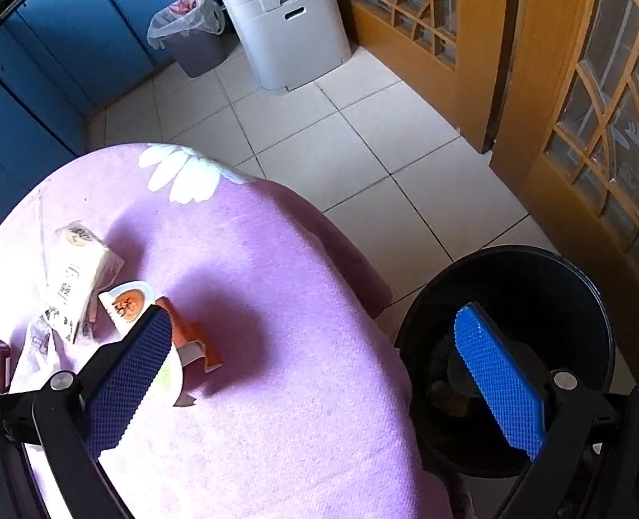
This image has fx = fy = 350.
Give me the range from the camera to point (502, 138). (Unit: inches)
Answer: 27.1 in
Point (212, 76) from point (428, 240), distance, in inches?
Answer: 42.9 in
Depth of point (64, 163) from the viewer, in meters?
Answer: 1.070 m
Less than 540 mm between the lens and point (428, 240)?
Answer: No
